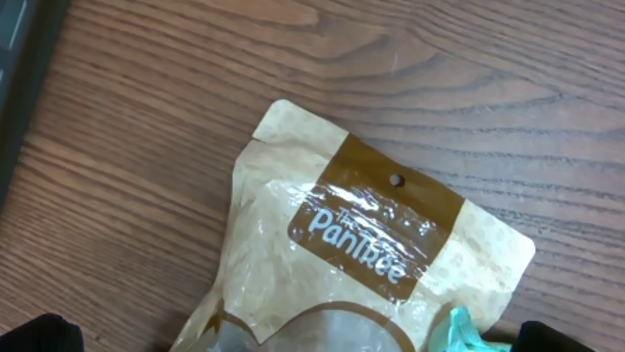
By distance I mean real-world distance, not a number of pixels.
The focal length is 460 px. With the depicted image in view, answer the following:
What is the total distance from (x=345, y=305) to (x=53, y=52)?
0.22 meters

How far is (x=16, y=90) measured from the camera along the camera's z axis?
235 millimetres

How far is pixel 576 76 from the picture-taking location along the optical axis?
0.24 meters

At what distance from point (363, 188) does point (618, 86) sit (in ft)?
0.46

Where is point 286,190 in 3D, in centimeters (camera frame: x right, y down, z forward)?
(-1.3, 0.7, 22.2)

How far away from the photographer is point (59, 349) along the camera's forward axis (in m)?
0.09

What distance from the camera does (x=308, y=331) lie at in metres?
0.22

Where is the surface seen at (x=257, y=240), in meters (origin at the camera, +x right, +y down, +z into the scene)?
(-0.027, 0.031, 0.218)

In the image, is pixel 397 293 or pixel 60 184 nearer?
pixel 397 293

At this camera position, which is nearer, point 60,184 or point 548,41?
point 548,41

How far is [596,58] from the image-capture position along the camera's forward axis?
23.6 cm

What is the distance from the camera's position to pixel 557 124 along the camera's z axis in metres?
0.24

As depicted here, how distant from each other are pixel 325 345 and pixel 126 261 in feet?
0.40

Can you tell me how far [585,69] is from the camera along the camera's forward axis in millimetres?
236

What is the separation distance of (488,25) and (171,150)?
0.18 m

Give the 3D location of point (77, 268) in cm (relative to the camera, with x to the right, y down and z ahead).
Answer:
(-13.8, 5.4, 25.9)

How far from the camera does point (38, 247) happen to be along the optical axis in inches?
10.29

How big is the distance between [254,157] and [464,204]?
0.11m

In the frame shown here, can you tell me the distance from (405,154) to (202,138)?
0.11 m

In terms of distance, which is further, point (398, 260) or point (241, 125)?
point (241, 125)

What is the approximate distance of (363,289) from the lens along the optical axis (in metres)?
0.23
